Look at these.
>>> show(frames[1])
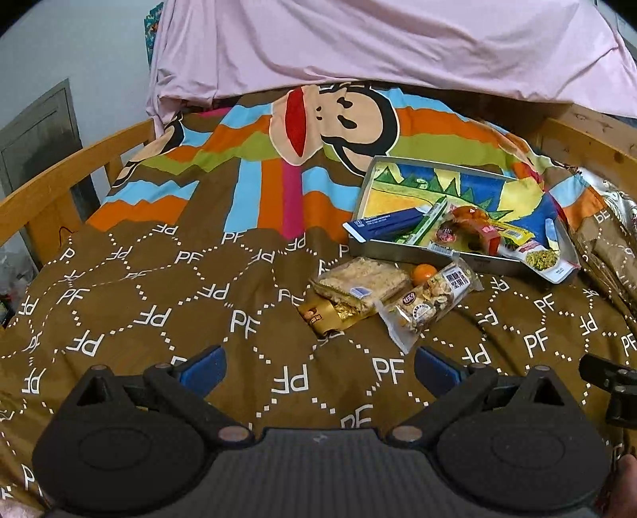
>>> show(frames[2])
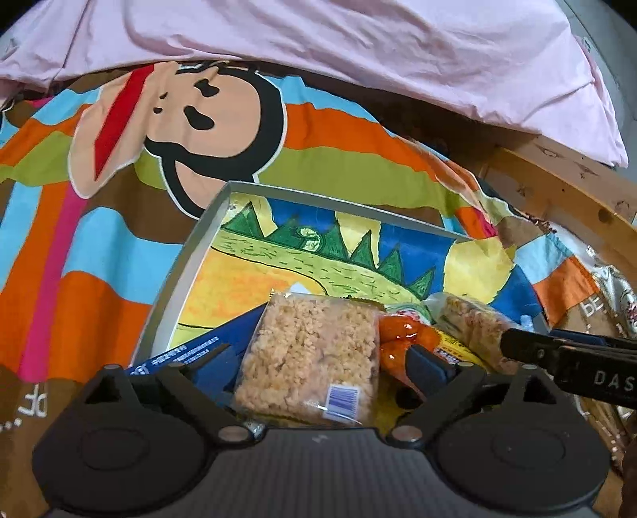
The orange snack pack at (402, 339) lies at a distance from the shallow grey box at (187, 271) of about 17.0 cm.
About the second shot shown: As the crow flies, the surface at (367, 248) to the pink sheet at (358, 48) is 36.6 cm.
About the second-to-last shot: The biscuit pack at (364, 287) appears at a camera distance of 30.9 cm.
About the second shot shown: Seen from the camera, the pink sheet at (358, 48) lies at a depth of 39.1 cm.
